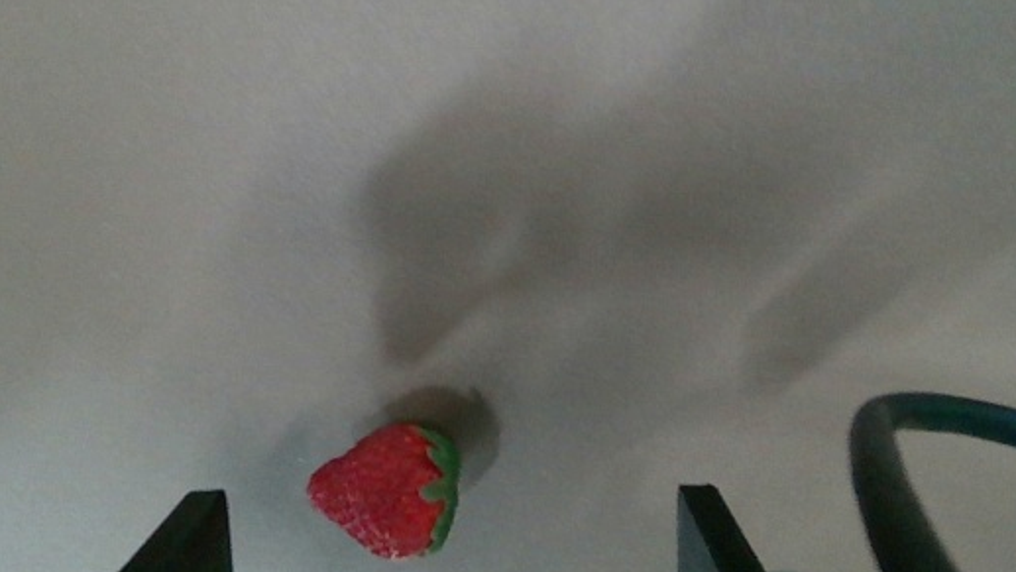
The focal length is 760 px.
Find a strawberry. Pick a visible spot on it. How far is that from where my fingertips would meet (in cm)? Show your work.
Where the fingertips would meet: pixel (453, 496), depth ≈ 16.4 cm
Strawberry: pixel (388, 492), depth ≈ 18.0 cm
Forward = object depth − fingertip depth = 18.0 − 16.4 = 1.6 cm
Right of the fingertips ≈ -1.7 cm
Down from the fingertips ≈ 0.5 cm
Straight-line distance = √(forward² + right² + down²) = √(1.6² + (-1.7)² + 0.5²) = 2.4 cm
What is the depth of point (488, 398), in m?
0.196
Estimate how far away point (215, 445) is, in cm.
21.4
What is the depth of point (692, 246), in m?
0.174
